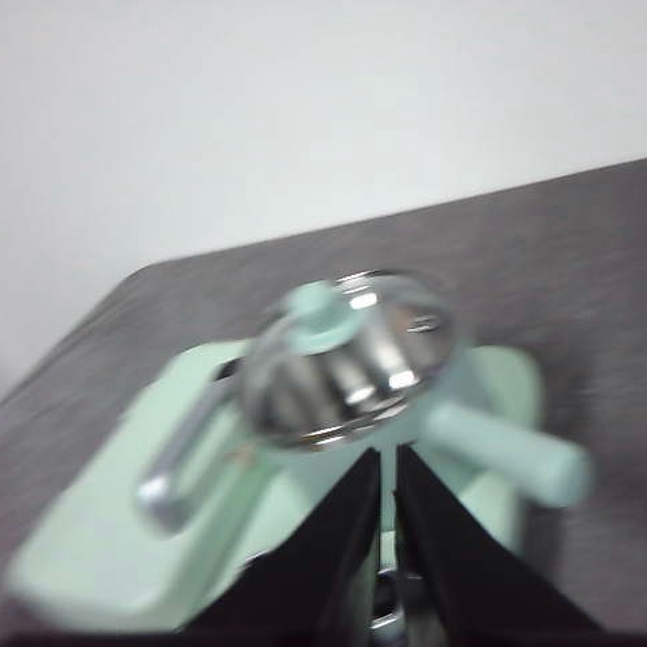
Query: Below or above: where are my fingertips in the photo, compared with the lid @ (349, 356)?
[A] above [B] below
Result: [B] below
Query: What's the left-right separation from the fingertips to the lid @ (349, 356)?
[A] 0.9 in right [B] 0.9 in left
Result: [B] 0.9 in left
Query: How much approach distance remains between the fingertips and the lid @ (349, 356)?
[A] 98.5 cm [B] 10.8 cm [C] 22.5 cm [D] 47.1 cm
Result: [C] 22.5 cm
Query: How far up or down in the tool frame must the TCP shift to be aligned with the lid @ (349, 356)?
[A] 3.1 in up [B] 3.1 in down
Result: [B] 3.1 in down
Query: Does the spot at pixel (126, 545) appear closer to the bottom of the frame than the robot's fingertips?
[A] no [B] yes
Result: [B] yes
